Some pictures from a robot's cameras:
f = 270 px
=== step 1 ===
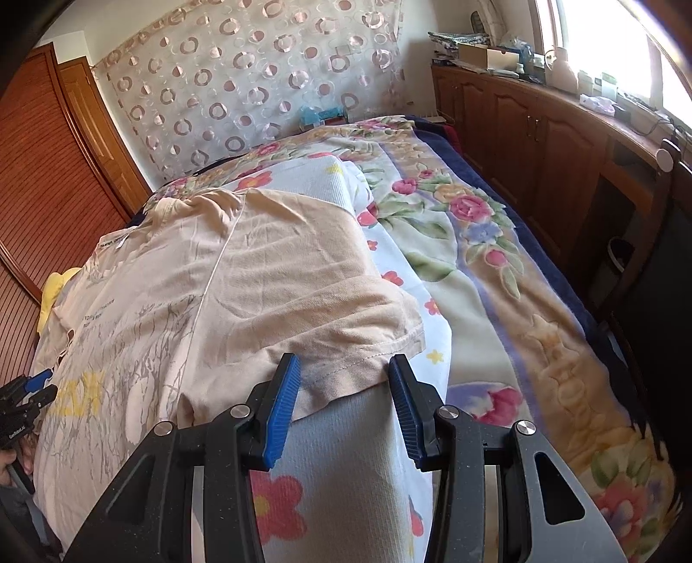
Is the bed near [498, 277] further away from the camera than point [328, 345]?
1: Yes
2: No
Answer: 1
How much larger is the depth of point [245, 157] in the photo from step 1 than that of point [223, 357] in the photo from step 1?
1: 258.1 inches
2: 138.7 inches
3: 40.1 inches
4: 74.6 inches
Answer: 3
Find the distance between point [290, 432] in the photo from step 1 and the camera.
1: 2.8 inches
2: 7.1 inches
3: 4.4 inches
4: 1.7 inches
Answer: 3
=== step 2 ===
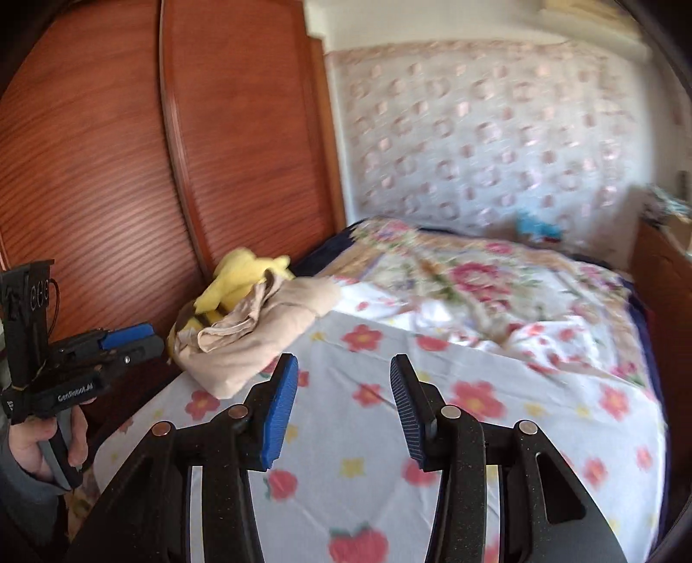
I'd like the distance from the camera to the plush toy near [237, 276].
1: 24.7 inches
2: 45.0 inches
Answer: 1
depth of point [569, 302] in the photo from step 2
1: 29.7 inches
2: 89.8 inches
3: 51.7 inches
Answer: 1
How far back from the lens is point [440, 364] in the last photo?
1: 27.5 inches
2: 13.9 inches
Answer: 2
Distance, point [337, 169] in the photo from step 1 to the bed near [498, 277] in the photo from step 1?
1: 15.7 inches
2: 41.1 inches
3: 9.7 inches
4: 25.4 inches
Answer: 1
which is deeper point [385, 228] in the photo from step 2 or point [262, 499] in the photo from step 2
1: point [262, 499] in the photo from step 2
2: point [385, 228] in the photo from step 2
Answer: 2
